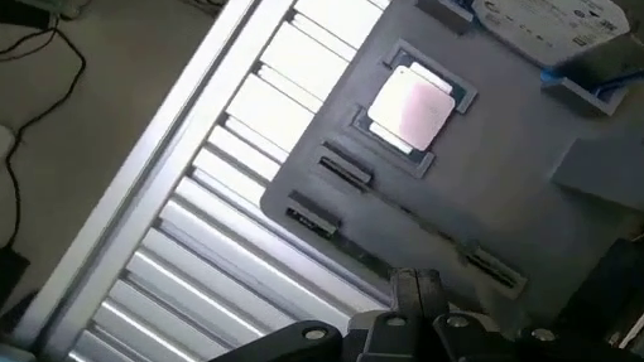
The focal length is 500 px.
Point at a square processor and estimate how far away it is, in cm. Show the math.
Pixel: (413, 104)
Edges: (384, 84), (444, 124)
Apparent size = √((444 − 384)² + (124 − 84)²) = 72 px
Actual size ≈ 4.3 cm
Distance from the camera = focal length × actual size / apparent size = 500 × 4.3 / 72 = 29.9 cm
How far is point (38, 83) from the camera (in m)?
1.199
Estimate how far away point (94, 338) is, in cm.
32.1
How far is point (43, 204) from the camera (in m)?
1.195
